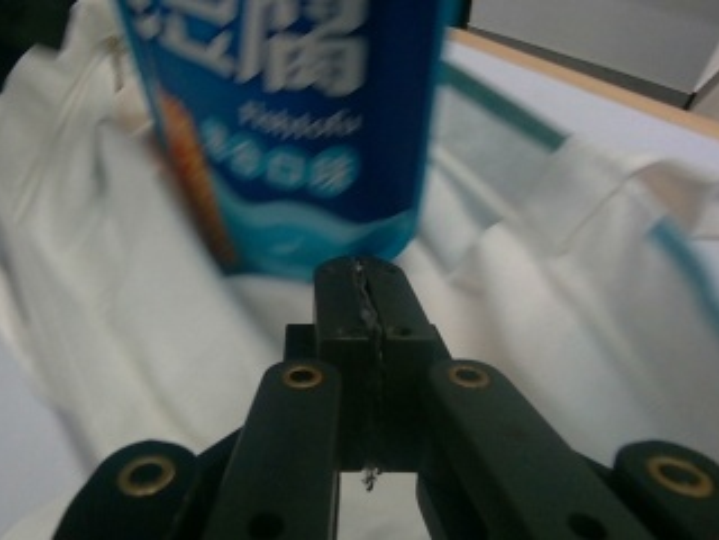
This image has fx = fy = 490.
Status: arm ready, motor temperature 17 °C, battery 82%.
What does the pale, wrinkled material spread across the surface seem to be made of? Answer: It seems to be made of fabric.
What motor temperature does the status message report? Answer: 17 °C
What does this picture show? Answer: It shows a closed black gripper in front of a blue printed package resting on crumpled white cloth.
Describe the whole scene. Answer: A dark gripper with closed jaws reaches in from the bottom of the view. In front of it, a blue printed package stands among folds of white cloth with some teal strips. The image is a little blurry, and part of a pale surface with a tan edge shows behind the cloth.
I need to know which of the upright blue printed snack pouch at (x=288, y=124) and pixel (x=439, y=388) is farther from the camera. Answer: The upright blue printed snack pouch at (x=288, y=124)
